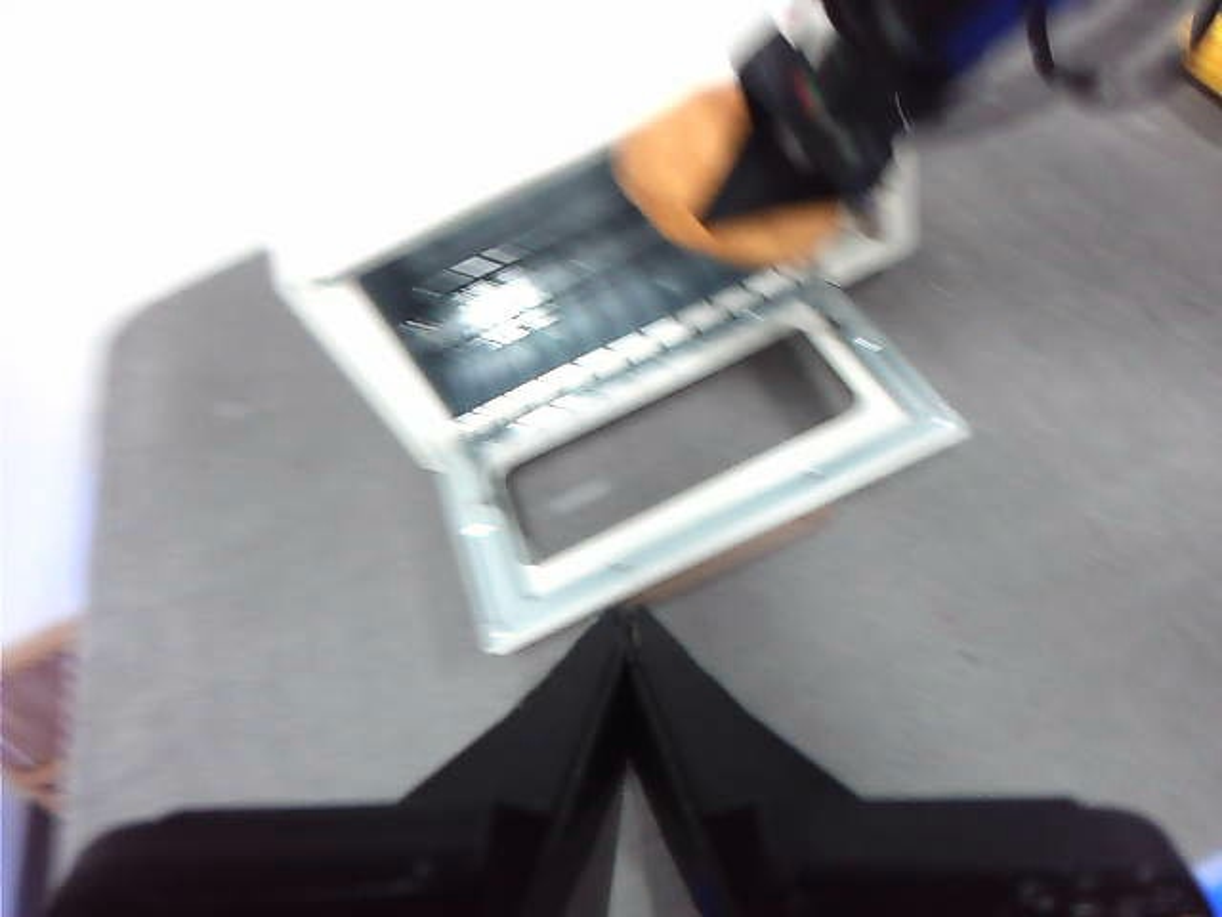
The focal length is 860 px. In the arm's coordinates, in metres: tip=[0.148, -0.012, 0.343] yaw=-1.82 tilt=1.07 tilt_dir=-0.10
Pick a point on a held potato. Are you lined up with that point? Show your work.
Held potato: pixel (695, 161)
Going straight down, the gripper lands: below the image
Gap right in the image ≈ 0.003 m
Gap up in the image ≈ 0.327 m
Image right, in the arm's axes = (cos(yaw), sin(yaw)) = (cos(-1.82), sin(-1.82)) = (-0.247, -0.969)
Image up, in the arm's axes = (-sin(yaw), cos(yaw)) = (0.969, -0.247)
Move = gap right · image right + gap up · image up = 0.003 · (-0.247, -0.969) + 0.327 · (0.969, -0.247) = (0.316, -0.084) m
New position = tip + move = (0.148, -0.012) + (0.316, -0.084) = (0.464, -0.096) m
Distance to move = √(0.316² + (-0.084)²) = 0.327 m
Lined up (within 0.02 m)? 0.327 ≥ 0.02, so no
